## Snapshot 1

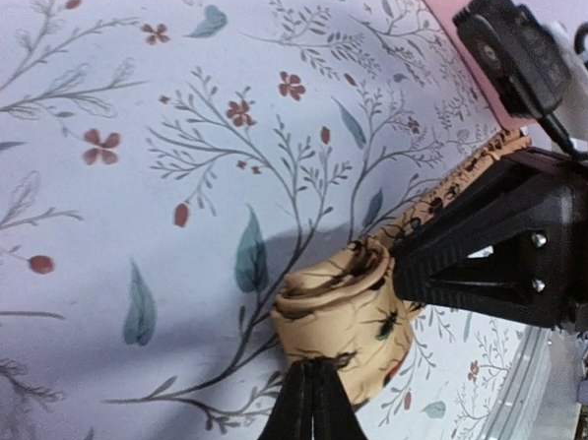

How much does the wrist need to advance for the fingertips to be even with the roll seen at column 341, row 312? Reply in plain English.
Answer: The approach-axis offset between the TCP and the roll seen at column 341, row 312 is 1.4 cm.
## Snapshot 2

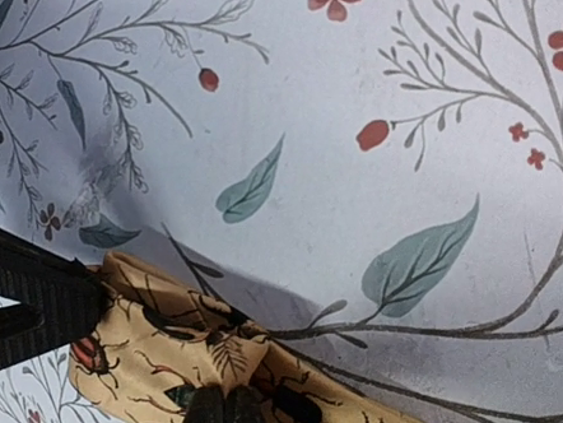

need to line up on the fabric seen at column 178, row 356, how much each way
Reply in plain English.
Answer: Getting the TCP in line with the fabric seen at column 178, row 356 takes 1.1 cm to the left and 1.0 cm up.
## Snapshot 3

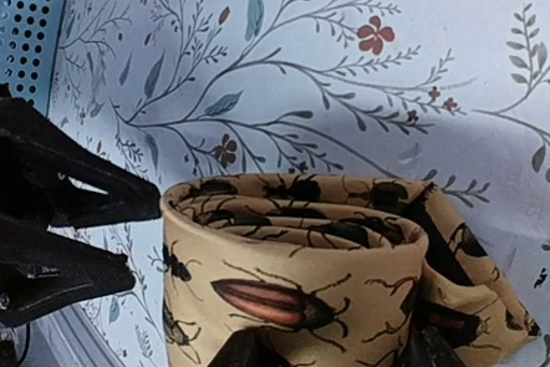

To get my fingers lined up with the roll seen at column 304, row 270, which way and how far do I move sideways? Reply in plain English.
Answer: Lining my fingers up with the roll seen at column 304, row 270 takes a sideways move of 0.6 cm to the left.
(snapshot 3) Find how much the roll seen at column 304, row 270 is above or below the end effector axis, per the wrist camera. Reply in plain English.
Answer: To line the gripper up with the roll seen at column 304, row 270 in its own frame, it must move 2.7 cm up.
